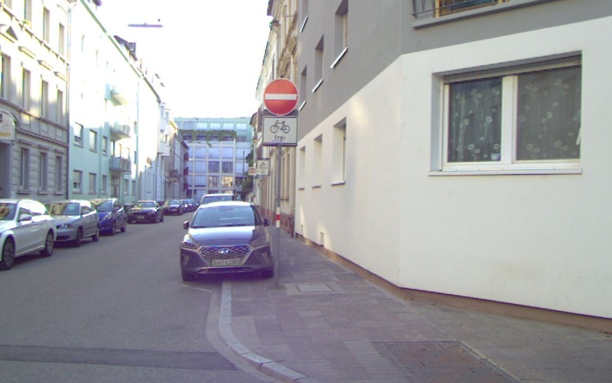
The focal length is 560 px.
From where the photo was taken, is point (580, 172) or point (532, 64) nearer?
point (580, 172)

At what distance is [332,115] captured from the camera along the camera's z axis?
510 inches

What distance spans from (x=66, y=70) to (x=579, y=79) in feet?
96.2

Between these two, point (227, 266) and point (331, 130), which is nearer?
point (227, 266)

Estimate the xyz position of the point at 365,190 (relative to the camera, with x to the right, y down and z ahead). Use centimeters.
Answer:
(100, -2, 982)

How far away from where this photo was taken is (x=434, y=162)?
319 inches

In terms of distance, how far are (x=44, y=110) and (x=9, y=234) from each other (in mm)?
17693

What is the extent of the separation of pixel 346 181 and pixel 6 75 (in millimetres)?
17298

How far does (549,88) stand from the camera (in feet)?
24.2

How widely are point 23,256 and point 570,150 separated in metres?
11.5

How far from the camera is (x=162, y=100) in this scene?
6832 cm

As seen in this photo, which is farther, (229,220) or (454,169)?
(229,220)

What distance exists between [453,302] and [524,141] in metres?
2.19

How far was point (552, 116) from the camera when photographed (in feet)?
24.0

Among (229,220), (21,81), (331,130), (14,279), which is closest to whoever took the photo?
(14,279)

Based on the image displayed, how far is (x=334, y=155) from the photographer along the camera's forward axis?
13.5 metres

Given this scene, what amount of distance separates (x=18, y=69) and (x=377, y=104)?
67.1 ft

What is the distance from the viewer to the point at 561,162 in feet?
23.6

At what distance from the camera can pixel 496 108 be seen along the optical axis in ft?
25.1

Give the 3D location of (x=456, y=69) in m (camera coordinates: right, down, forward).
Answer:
(2.00, -1.60, 7.94)

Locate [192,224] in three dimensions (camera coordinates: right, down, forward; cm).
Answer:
(-215, 60, 1028)

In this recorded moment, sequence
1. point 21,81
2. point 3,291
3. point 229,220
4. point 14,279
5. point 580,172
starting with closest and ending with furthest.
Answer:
point 580,172 < point 3,291 < point 14,279 < point 229,220 < point 21,81

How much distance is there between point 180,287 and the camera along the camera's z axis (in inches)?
374
